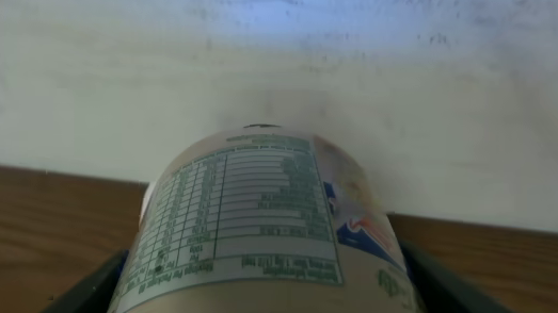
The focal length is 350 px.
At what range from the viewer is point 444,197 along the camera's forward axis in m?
0.220

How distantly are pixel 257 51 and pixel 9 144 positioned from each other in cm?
19.4

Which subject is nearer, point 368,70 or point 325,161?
point 325,161

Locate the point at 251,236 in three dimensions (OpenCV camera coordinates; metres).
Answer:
(-0.005, 0.014, 0.062)

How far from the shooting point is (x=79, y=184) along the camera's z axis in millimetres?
236

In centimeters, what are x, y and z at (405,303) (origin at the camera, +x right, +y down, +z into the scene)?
(2.3, 2.6, 6.4)

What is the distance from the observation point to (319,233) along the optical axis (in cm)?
6.5

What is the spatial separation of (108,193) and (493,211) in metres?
0.253

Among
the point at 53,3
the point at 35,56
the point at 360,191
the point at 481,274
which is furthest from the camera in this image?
the point at 481,274

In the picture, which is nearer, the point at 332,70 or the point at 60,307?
the point at 60,307

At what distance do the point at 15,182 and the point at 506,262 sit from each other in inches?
13.21

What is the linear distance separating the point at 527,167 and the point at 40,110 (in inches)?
11.28

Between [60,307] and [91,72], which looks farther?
[91,72]

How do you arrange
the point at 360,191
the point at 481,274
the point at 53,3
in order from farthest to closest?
the point at 481,274
the point at 53,3
the point at 360,191

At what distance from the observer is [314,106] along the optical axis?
0.183 m

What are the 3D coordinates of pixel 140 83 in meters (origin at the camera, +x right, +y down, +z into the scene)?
(-0.076, -0.040, 0.184)

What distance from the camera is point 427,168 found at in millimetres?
205

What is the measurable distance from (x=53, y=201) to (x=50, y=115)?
6.1 centimetres

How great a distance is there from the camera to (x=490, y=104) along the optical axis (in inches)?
6.80

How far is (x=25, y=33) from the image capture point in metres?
0.169

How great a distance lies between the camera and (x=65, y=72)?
0.184 metres

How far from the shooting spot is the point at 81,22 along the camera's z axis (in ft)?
0.535

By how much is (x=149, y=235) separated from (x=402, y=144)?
0.156m
